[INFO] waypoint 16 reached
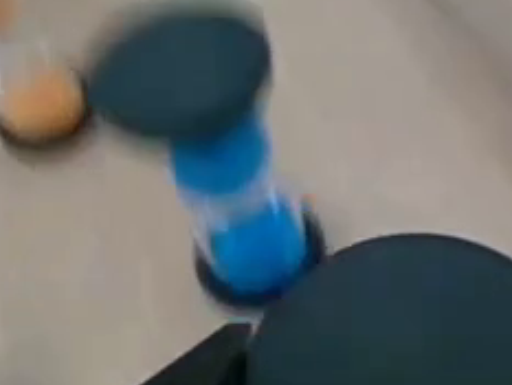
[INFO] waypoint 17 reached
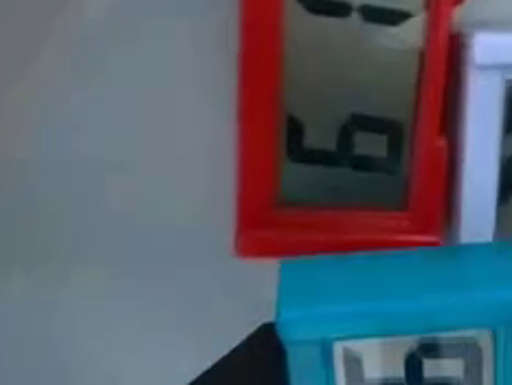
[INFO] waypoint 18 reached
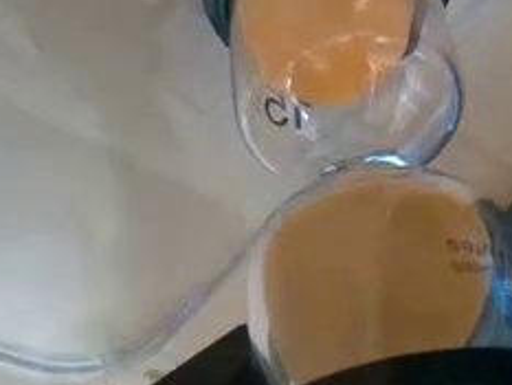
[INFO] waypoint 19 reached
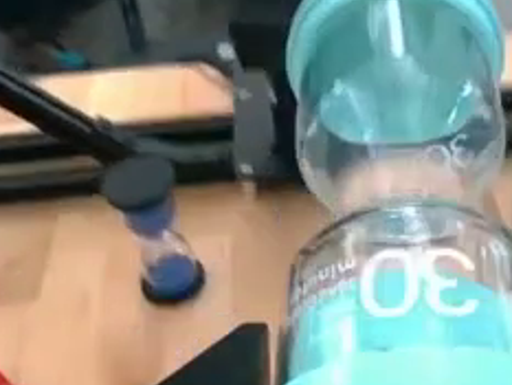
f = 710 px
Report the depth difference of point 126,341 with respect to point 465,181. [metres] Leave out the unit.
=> 0.389
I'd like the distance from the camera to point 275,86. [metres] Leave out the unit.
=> 0.585
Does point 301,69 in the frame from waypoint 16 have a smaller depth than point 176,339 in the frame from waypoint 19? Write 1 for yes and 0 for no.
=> 1
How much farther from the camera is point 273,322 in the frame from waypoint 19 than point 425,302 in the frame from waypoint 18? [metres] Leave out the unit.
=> 0.416
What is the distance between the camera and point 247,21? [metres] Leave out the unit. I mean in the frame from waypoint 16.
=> 0.181
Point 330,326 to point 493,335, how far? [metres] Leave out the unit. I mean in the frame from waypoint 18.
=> 0.017
